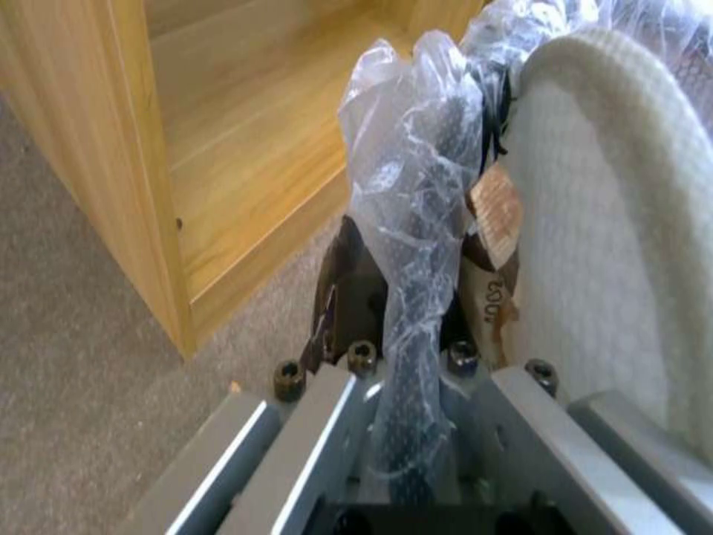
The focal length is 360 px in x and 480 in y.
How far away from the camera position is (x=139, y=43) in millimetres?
207

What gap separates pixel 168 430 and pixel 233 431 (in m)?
0.38

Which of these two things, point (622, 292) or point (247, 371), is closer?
point (622, 292)

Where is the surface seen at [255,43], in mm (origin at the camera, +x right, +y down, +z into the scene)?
(-156, -266, 564)

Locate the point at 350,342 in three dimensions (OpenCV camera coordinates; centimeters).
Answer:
(-0.2, 1.6, 10.5)

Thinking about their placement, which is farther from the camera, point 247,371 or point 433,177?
point 247,371

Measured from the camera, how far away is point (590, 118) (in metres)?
0.09

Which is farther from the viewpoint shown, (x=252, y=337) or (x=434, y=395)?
(x=252, y=337)

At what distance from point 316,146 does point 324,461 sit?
0.46 metres

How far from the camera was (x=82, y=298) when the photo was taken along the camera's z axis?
426 millimetres

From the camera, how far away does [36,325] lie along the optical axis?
0.40 metres

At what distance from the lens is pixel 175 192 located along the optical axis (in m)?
0.41

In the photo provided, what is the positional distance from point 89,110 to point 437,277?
0.30 m

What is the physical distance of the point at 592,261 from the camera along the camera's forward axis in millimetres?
95

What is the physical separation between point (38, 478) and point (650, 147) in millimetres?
496

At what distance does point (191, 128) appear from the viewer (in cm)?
45.5

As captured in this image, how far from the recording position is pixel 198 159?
0.44m

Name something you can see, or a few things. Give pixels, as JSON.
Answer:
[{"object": "crinkly clear plastic bag", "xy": [417, 185]}]
